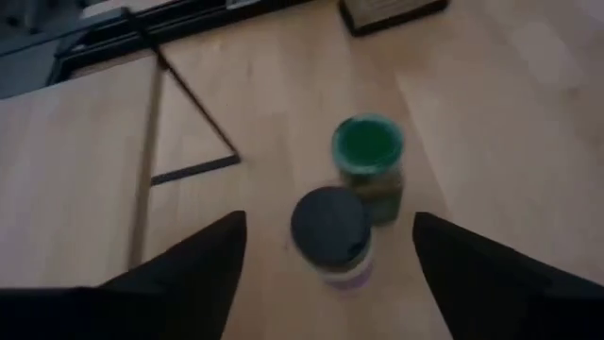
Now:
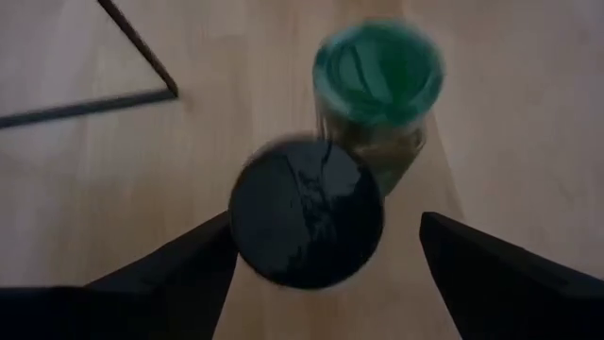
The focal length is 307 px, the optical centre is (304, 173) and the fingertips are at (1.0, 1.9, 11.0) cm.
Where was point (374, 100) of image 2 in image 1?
[365, 160]
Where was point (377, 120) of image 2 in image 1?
[371, 171]
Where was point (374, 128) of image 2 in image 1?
[370, 176]
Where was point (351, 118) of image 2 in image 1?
[353, 172]
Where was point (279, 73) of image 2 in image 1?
[312, 137]
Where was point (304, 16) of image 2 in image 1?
[327, 94]
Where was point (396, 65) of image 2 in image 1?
[379, 141]
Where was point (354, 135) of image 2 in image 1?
[360, 180]
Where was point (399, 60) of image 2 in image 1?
[380, 138]
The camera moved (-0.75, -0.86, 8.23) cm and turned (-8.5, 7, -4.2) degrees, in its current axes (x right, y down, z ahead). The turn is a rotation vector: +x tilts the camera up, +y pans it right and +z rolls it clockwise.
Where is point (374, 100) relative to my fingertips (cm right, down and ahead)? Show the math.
Same point in image 1: (365, 160)
Lens distortion: small
With the camera's turn undone = (365, 160) rotated by (8.5, -7, 4.2) degrees = (330, 118)
Parallax in x = 330 - 374 = -44 px
Pixels from centre = 330 - 304 = 26 px
Depth = (focal length · move right - pixels from centre · move ahead) / parallax = (307 · (-0.75) - 26 · 8.23) / (-44) = (-230.25 - 213.98) / (-44) = -444.23 / (-44) = 10.1 cm
Right of the camera = (x - centre x) · depth / focal length = (374 - 304) · 10.1 / 307 = 2.3 cm
Down from the camera = (y - centre y) · depth / focal length = (100 - 173) · 10.1 / 307 = -2.4 cm
Offset = (right, down, depth) - fingertips = (2.3, -2.4, 10.1) - (1.0, 1.9, 11.0) = (1.3, -4.3, -0.9) cm
Is that point where the fingertips would close? no
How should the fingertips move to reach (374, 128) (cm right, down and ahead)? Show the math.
Same point in image 1: (370, 176)
Lens distortion: small
With the camera's turn undone = (370, 176) rotated by (8.5, -7, 4.2) degrees = (333, 134)
Parallax in x = 333 - 374 = -41 px
Pixels from centre = 333 - 304 = 29 px
Depth = (focal length · move right - pixels from centre · move ahead) / parallax = (307 · (-0.75) - 29 · 8.23) / (-41) = (-230.25 - 238.67) / (-41) = -468.92 / (-41) = 11.4 cm
Right of the camera = (x - centre x) · depth / focal length = (374 - 304) · 11.4 / 307 = 2.6 cm
Down from the camera = (y - centre y) · depth / focal length = (128 - 173) · 11.4 / 307 = -1.7 cm
Offset = (right, down, depth) - fingertips = (2.6, -1.7, 11.4) - (1.0, 1.9, 11.0) = (1.6, -3.6, 0.4) cm
Is that point where the fingertips would close? no
